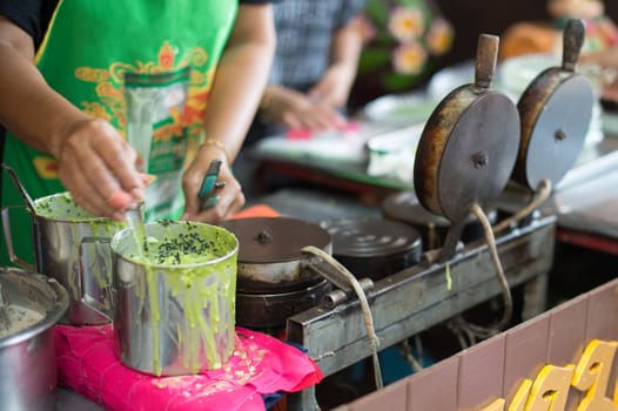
- Say the depth of the stainless steel pitcher at (175, 297). [m] Format: JSON
- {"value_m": 1.35}
- Planning a pinch grasp on the stainless steel pitcher at (175, 297): how wide is it in m? Format: JSON
- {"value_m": 0.13}
- what is distance of the cast iron griddle plate at (468, 145) to the camera
[m] Format: JSON
- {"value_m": 1.57}
